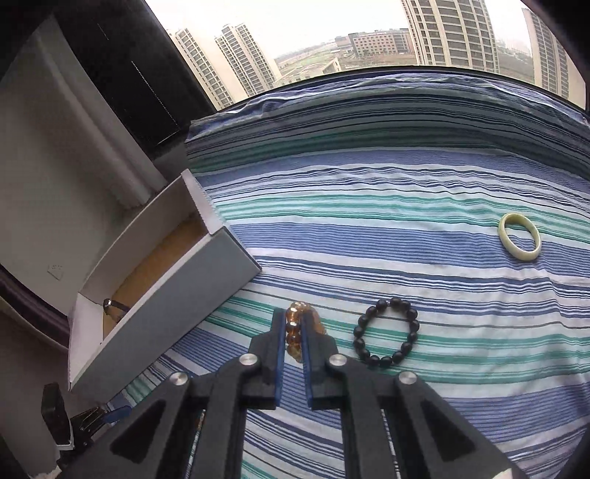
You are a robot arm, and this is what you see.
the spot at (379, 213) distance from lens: 12.0 in.
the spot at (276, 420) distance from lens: 7.7 in.
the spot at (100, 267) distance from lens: 16.5 in.
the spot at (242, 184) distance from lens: 19.6 in.
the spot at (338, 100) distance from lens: 14.3 in.
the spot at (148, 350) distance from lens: 10.7 in.
